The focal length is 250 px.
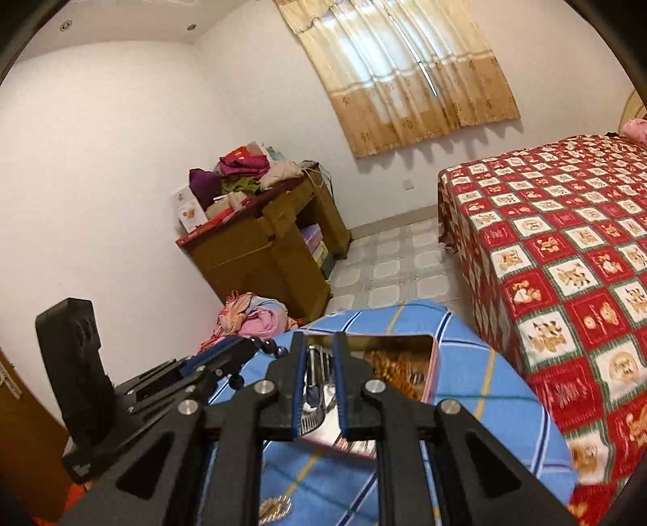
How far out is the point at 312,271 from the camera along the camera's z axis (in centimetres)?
148.7

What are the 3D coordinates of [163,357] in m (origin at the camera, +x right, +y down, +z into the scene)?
(-0.806, 0.430, 1.088)

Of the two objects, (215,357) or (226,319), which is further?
(226,319)

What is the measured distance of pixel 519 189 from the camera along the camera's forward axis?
519 mm

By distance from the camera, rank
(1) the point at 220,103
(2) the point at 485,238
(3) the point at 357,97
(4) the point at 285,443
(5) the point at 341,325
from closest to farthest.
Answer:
(4) the point at 285,443 < (5) the point at 341,325 < (2) the point at 485,238 < (3) the point at 357,97 < (1) the point at 220,103

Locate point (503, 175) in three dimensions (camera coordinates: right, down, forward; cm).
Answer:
(67.1, -36.0, 64.3)

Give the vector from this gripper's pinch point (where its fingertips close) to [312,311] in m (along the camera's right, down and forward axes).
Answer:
(-0.020, 0.164, 1.291)

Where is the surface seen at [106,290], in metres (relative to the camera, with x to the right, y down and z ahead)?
(-1.006, 0.069, 0.875)

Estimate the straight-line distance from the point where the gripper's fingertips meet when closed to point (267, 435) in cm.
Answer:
6.8

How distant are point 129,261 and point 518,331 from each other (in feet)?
4.835

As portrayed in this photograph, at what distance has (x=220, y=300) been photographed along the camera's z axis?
153.8 cm

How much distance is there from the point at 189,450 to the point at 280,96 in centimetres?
231.2

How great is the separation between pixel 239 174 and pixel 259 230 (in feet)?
1.778

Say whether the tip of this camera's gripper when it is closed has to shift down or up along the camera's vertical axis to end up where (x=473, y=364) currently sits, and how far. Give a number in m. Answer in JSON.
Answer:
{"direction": "down", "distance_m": 0.067}

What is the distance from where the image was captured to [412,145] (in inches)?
66.35

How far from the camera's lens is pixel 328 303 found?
5.279ft

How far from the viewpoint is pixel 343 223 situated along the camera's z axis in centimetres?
221.7

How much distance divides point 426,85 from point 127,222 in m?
2.177

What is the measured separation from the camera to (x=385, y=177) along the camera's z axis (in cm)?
191.2

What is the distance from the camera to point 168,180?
1.294 m

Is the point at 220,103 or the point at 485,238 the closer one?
the point at 485,238

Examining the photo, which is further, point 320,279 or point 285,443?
point 320,279

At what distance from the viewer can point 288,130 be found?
6.159 feet

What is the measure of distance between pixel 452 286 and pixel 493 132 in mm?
1399

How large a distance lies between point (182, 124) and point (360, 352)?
1.968m

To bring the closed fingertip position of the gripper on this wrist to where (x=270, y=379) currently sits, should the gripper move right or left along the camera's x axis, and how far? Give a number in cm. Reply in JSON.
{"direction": "left", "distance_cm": 1.9}

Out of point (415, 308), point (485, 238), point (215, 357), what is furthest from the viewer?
point (485, 238)
